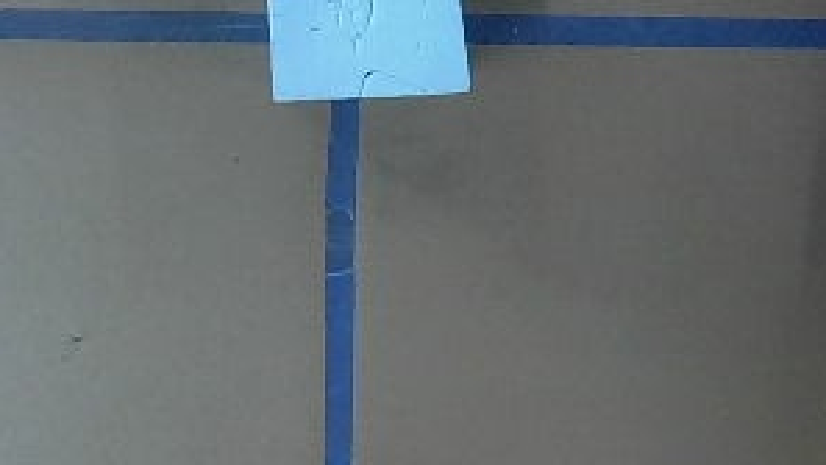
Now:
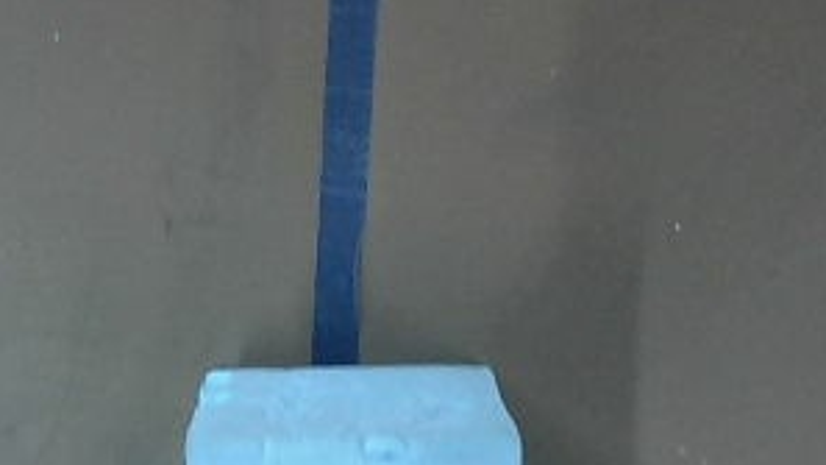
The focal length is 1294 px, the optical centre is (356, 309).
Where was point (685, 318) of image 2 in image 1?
out of view
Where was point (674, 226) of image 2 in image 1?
out of view
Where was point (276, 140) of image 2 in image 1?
out of view
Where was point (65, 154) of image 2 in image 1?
out of view
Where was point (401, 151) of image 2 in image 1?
out of view
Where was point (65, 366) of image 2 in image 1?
out of view
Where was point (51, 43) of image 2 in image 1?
out of view
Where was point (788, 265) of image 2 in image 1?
out of view
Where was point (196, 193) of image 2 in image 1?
out of view
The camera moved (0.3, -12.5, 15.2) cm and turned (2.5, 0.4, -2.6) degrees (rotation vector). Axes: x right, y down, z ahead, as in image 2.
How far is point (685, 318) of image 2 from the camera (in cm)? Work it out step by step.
Match in image 1: out of view, so can't triangulate
Depth ≈ 27.4 cm
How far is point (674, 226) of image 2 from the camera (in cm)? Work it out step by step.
Match in image 1: out of view, so can't triangulate
Depth ≈ 27.0 cm
